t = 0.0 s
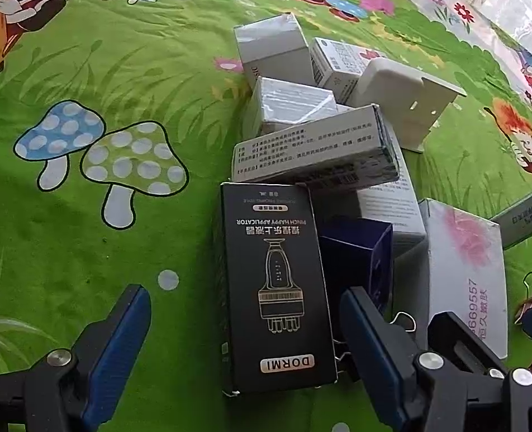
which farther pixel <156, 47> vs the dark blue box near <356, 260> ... pixel <156, 47>
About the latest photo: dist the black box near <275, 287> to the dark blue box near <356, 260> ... 1.4 in
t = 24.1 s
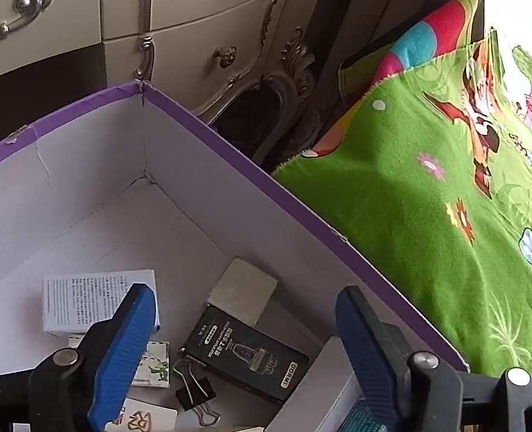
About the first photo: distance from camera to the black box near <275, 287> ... 4.9 in
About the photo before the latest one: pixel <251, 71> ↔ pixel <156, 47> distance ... 3.4 in
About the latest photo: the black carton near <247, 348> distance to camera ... 8.8 in
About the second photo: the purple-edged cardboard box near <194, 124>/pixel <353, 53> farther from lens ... pixel <353, 53>
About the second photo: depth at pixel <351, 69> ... 18.3 in
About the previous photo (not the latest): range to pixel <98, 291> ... 5.5 in
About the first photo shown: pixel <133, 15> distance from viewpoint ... 9.2 in
